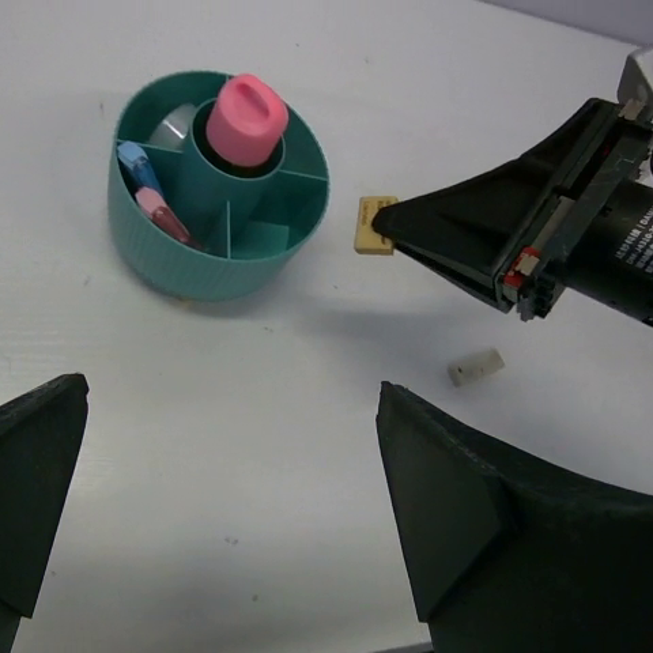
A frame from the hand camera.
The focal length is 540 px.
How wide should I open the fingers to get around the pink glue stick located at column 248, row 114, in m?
About 0.043 m across.

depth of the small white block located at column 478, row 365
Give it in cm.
I'd say 46.9 cm.

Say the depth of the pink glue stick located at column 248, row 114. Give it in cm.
Estimated at 29.9 cm.

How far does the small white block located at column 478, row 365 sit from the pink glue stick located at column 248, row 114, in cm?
roughly 30.5 cm

